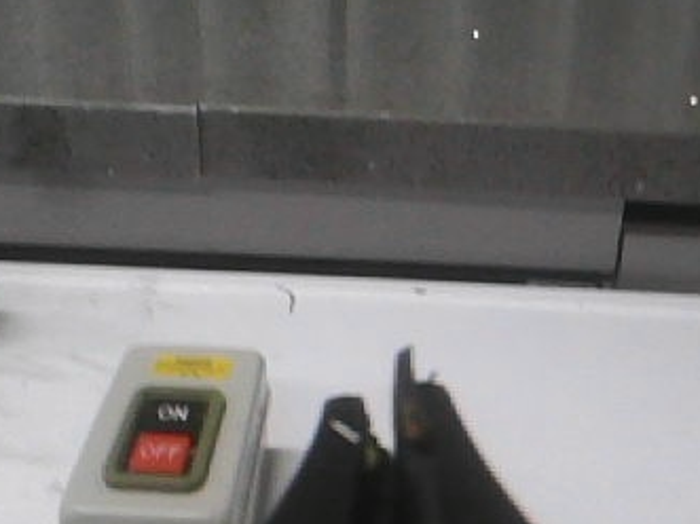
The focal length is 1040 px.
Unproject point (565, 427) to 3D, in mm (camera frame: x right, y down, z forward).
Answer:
(93, 72, 456)

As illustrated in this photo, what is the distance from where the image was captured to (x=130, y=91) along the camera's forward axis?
54.0 cm

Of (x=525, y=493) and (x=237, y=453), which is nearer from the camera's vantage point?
(x=237, y=453)

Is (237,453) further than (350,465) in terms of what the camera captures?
Yes

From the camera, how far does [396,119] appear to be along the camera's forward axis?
20.38 inches

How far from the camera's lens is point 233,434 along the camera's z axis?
1.191 ft

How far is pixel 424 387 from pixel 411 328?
0.413m

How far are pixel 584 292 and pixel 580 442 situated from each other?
129mm

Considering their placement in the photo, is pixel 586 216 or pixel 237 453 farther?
pixel 586 216

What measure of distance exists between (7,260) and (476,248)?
0.848 feet

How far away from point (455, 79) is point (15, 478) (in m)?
0.308

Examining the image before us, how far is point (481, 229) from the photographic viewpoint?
1.840 ft

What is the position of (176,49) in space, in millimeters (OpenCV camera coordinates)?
(-102, -125, 607)

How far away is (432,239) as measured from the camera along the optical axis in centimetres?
56.6

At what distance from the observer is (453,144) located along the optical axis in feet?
1.706

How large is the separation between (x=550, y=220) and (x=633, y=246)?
0.047m

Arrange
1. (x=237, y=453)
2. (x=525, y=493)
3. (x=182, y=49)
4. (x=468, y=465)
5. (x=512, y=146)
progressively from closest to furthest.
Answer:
(x=468, y=465)
(x=237, y=453)
(x=525, y=493)
(x=512, y=146)
(x=182, y=49)

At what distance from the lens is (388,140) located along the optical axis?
20.54 inches

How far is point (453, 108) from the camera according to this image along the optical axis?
0.532 m

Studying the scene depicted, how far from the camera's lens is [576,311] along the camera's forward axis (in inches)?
21.38

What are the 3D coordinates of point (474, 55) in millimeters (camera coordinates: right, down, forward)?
(75, -124, 617)

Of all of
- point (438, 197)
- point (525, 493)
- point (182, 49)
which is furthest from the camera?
point (182, 49)

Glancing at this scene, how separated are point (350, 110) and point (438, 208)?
2.92 inches
